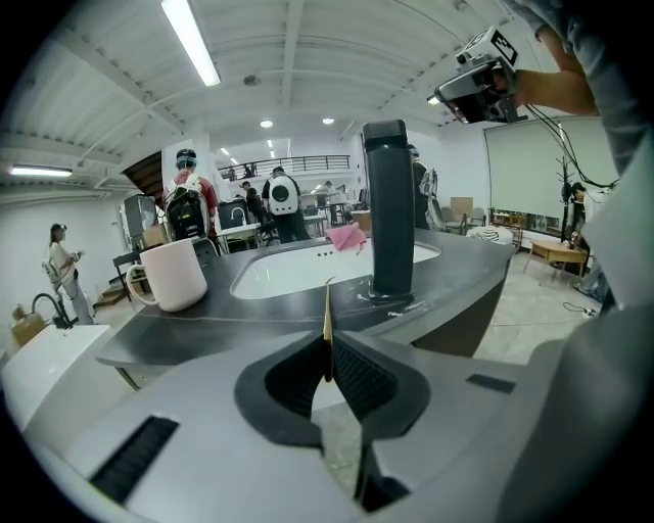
ok so the surface at (x=451, y=140) and the surface at (x=379, y=321), which one is further away from the camera in this shot
surface at (x=451, y=140)

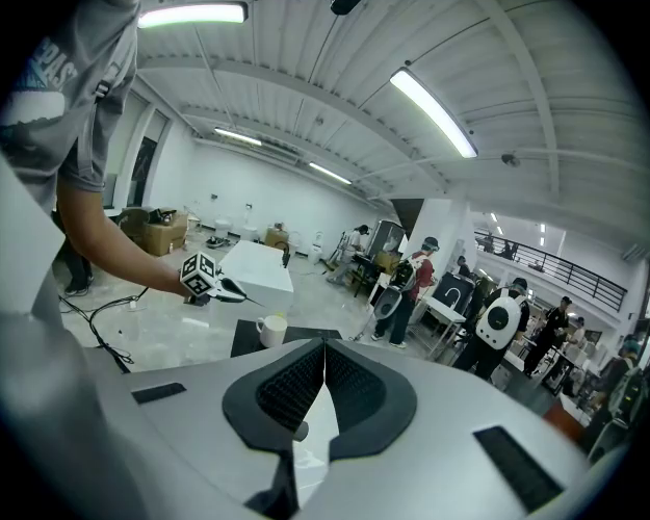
ok so the cup at (x=269, y=331) and the surface at (x=451, y=199), which one is further away from the camera in this shot
surface at (x=451, y=199)

